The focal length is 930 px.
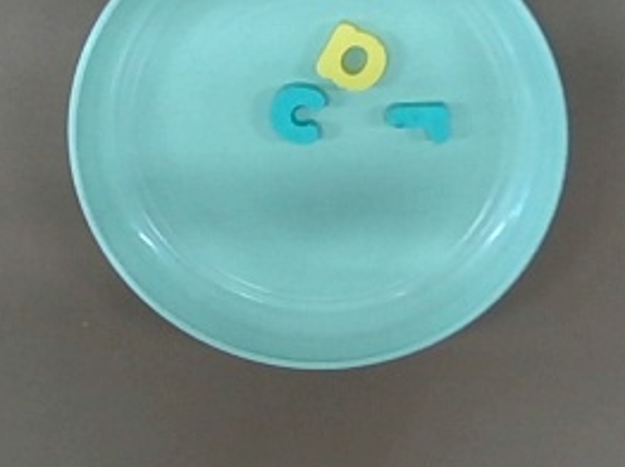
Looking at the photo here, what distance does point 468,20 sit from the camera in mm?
352

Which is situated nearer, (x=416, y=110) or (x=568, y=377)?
(x=416, y=110)

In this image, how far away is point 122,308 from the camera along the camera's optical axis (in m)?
0.426

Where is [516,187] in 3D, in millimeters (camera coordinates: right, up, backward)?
(83, 20, -378)

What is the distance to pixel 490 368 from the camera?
43.3 cm

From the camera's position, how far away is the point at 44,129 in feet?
1.283

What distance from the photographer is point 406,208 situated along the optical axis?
0.394 metres

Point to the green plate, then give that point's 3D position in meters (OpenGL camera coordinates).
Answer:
(261,246), at (-0.022, -0.005, -0.403)

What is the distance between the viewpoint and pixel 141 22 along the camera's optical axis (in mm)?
355

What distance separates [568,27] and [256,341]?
0.186 m

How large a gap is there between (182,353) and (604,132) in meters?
0.213

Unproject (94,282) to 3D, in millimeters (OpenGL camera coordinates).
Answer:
(-99, -21, -421)

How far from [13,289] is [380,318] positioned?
0.167m

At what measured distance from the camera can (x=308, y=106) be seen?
37.2 centimetres

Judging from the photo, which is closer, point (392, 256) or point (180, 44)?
point (180, 44)

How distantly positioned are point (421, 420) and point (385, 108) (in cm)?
15.8

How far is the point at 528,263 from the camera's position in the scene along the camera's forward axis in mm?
381

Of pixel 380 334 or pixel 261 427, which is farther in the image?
pixel 261 427
